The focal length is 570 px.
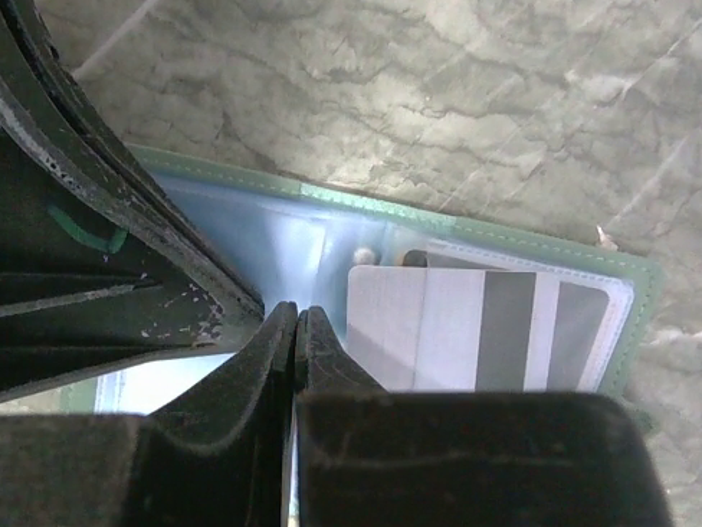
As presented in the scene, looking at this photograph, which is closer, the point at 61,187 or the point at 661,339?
the point at 61,187

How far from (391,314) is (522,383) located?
43 mm

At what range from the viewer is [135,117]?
15.1 centimetres

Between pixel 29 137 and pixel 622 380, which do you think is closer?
pixel 29 137

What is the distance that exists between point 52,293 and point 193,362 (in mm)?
61

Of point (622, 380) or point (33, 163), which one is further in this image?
point (622, 380)

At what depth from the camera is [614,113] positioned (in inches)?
5.84

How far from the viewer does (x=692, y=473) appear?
0.580 ft

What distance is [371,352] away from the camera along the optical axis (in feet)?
0.518

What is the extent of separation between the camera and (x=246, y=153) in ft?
0.504

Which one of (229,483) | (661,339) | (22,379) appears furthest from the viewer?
(661,339)

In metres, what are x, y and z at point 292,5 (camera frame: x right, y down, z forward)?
(-0.015, -0.067, 0.143)

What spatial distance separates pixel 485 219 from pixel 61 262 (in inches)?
4.23

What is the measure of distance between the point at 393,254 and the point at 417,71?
49 millimetres

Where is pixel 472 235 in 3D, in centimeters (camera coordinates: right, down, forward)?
(3.3, -0.8, 15.5)

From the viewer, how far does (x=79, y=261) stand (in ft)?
0.382

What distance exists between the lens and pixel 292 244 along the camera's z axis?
156 mm

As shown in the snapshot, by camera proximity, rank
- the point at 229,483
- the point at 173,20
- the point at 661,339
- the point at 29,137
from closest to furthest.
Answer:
the point at 229,483
the point at 29,137
the point at 173,20
the point at 661,339

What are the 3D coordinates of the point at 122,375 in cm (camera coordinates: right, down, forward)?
(-6.9, 3.4, 16.9)

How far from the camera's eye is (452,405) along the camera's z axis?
0.035 meters

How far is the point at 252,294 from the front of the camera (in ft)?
0.490

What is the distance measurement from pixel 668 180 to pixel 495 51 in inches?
2.27

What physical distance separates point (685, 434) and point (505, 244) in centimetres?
8.2
